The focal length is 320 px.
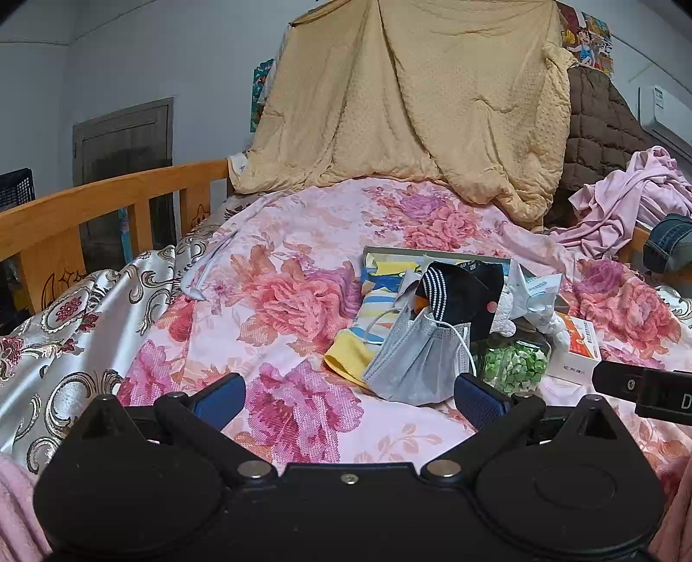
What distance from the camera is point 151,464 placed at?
5.3cm

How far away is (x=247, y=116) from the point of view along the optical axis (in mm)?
1306

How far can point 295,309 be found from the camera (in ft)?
1.279

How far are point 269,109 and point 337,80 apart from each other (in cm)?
29.9

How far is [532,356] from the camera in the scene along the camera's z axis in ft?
1.088

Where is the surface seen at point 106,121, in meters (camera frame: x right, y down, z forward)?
(-1.482, -1.075, 1.320)

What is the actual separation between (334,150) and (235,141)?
0.666 m

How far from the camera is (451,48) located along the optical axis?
1.000m

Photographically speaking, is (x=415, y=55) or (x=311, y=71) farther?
(x=311, y=71)

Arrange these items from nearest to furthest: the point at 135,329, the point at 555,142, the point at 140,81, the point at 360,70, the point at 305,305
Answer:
the point at 135,329 → the point at 305,305 → the point at 555,142 → the point at 360,70 → the point at 140,81

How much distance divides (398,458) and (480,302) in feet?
0.569

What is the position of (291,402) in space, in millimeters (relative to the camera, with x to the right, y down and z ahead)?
(-51, 91, 270)

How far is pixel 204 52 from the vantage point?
3.805 ft

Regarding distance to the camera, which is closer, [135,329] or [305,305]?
[135,329]

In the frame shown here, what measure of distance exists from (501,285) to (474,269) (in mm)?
34

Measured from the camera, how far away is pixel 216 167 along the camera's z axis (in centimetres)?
76.3

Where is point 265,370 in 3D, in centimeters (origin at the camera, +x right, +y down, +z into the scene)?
(-8.1, 6.9, 29.7)

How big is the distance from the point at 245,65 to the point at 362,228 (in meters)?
1.150

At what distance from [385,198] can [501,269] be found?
0.643 meters

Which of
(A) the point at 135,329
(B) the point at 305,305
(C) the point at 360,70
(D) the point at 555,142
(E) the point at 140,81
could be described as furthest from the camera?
(E) the point at 140,81

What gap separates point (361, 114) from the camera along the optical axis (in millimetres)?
999

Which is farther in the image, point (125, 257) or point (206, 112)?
point (125, 257)

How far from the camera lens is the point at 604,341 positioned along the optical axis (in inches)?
16.11
